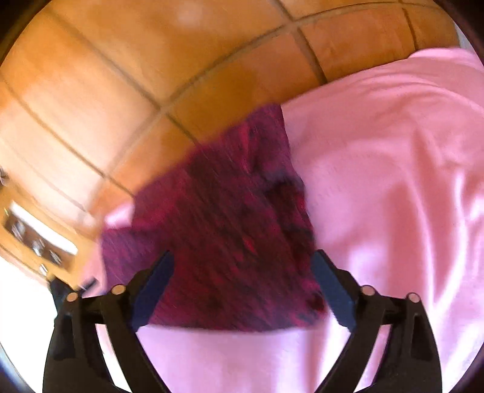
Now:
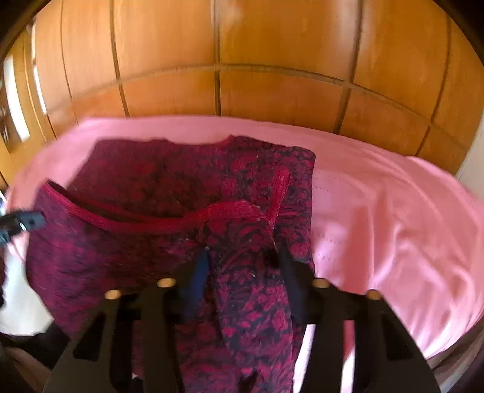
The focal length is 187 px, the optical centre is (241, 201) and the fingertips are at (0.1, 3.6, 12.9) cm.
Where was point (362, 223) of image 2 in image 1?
[406, 214]
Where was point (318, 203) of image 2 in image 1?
[331, 223]
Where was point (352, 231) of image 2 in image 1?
[394, 241]
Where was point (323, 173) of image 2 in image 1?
[325, 162]
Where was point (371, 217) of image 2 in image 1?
[416, 194]
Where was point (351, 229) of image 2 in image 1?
[391, 239]
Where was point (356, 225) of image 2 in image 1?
[398, 224]
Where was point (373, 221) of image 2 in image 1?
[421, 199]
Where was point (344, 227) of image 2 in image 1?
[379, 243]
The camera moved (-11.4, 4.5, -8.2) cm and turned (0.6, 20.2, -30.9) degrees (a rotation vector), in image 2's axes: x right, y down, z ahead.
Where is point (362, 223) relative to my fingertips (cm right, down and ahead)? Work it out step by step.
Same point in image 1: (406, 214)
Lens distortion: noticeable, but triangulation still works here
With the camera's turn undone = (406, 214) rotated by (-0.6, -20.2, 30.9) degrees = (293, 266)
Parallax in x = 293 - 362 = -69 px
Pixels from centre = 293 - 241 = 52 px
Depth = (focal length * move right - pixels from centre * move ahead) / parallax = (187 * (-11.4) - 52 * (-8.2)) / (-69) = (-2131.8 - (-426.4)) / (-69) = -1705.4 / (-69) = 24.7 cm
Right of the camera ≈ 19.0 cm
Down from the camera ≈ 3.5 cm
From the fingertips = (right, down, depth) - fingertips = (19.0, 3.5, 24.7) - (0.1, 3.6, 12.9) = (18.9, -0.1, 11.8) cm
If I closed now, would that point be between the fingertips? no
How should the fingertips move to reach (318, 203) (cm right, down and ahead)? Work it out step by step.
Same point in image 1: (331, 223)
Lens distortion: small
With the camera's turn undone = (331, 223) rotated by (-0.6, -20.2, 30.9) degrees = (240, 246)
Parallax in x = 240 - 318 = -78 px
Pixels from centre = 240 - 241 = -1 px
Depth = (focal length * move right - pixels from centre * move ahead) / parallax = (187 * (-11.4) - (-1) * (-8.2)) / (-78) = (-2131.8 - 8.2) / (-78) = -2140 / (-78) = 27.4 cm
Right of the camera ≈ 12.0 cm
Down from the camera ≈ 0.4 cm
From the fingertips = (right, down, depth) - fingertips = (12.0, 0.4, 27.4) - (0.1, 3.6, 12.9) = (11.9, -3.2, 14.5) cm
If I closed now, would that point be between the fingertips? no
